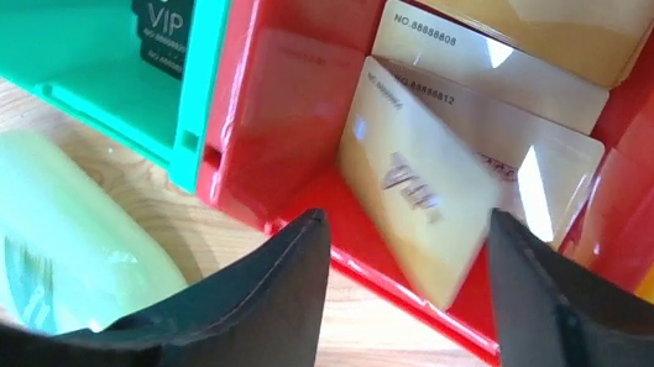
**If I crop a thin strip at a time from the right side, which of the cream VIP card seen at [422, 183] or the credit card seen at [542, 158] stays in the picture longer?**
the cream VIP card

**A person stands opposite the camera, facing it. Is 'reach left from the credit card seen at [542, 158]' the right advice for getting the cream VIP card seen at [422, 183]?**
no

